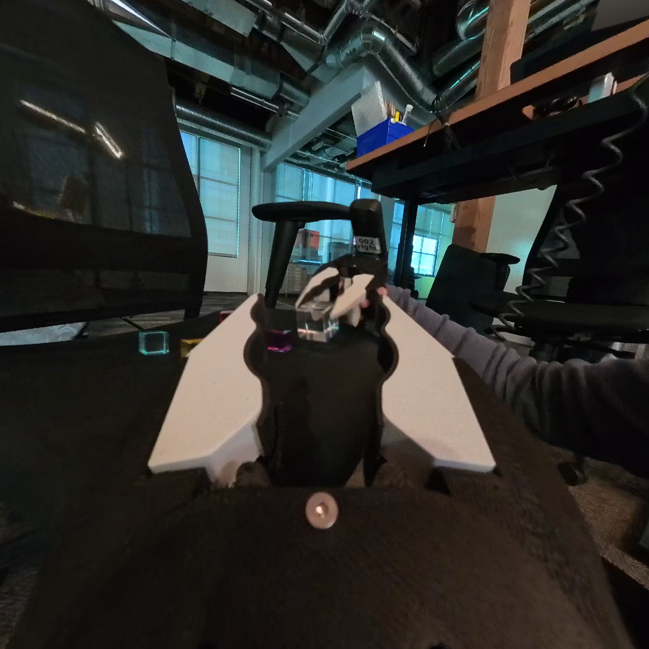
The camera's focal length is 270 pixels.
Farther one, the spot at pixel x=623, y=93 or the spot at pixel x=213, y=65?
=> The spot at pixel x=213, y=65.
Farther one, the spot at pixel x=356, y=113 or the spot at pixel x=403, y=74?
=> The spot at pixel x=403, y=74.
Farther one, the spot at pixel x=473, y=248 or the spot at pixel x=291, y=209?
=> The spot at pixel x=473, y=248.
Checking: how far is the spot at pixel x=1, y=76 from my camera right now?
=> 350 mm.
